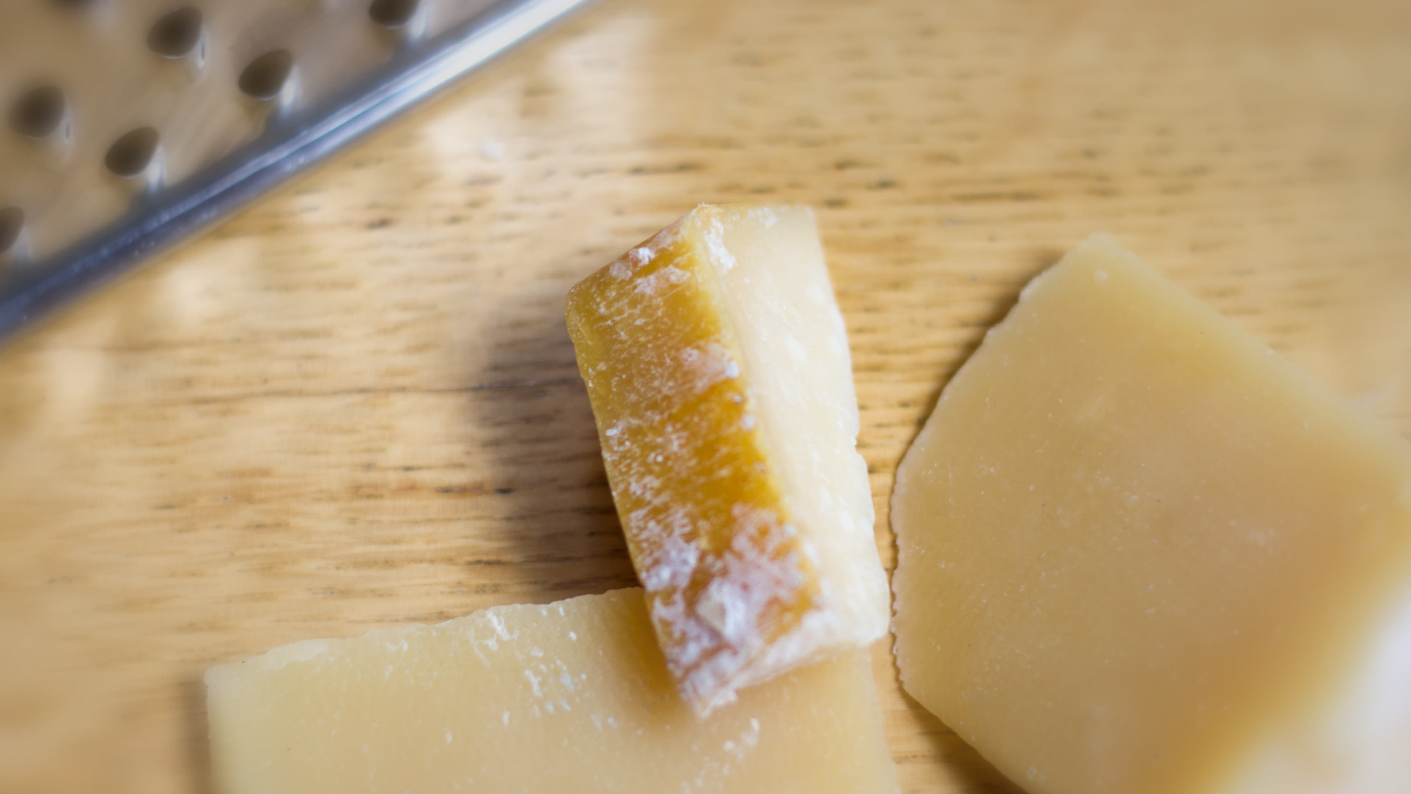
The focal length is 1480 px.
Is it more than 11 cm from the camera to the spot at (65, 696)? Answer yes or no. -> yes
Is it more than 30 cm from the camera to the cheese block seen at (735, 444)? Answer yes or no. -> no
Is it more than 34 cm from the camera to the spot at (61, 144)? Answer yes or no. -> no
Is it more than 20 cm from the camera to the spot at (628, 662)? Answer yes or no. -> no
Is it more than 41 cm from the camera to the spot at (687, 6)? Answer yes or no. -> no
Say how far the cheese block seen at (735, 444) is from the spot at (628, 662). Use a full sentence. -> Measured point to point, the cheese block seen at (735, 444) and the spot at (628, 662) are 2.6 cm apart.
